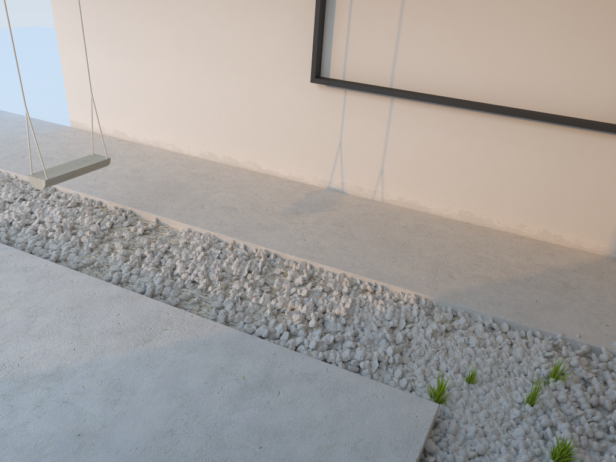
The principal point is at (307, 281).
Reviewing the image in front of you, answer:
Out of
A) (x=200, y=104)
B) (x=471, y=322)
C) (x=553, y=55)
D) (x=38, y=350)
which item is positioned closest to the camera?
(x=38, y=350)

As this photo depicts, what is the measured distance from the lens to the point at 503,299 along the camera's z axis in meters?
2.78

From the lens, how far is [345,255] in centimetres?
309

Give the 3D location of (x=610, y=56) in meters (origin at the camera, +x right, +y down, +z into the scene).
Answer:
(1.62, -1.20, 2.84)

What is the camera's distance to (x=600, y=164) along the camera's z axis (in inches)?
122

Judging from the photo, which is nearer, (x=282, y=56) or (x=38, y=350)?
(x=38, y=350)

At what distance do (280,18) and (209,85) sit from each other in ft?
2.57

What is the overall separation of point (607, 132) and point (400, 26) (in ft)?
4.43

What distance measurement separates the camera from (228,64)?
3.89m

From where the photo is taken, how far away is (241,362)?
212 cm

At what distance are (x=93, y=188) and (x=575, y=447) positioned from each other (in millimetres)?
3270

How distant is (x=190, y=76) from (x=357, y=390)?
307cm

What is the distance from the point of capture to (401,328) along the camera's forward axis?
2572 mm

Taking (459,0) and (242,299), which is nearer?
(242,299)

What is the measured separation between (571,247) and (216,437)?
8.72ft

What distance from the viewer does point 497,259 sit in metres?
3.18

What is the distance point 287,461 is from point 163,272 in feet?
4.77

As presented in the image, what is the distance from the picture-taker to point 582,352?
2449 mm

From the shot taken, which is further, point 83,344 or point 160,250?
point 160,250

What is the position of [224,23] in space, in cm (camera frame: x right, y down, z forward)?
(-59, -183, 377)

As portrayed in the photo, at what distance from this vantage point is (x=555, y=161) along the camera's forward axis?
3207 millimetres

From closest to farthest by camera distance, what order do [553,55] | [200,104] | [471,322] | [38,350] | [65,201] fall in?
[38,350] → [471,322] → [553,55] → [65,201] → [200,104]

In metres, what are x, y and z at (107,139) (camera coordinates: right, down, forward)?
(-1.75, -1.23, 4.64)
